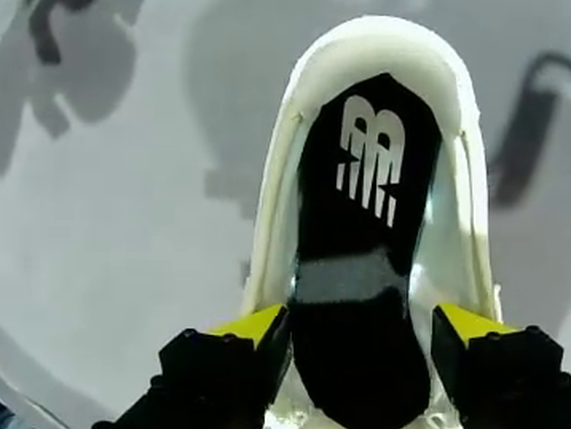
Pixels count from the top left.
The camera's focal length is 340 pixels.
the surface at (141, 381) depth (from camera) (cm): 24.8
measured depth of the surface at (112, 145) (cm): 21.4
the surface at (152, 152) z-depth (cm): 20.9
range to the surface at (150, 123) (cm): 20.6
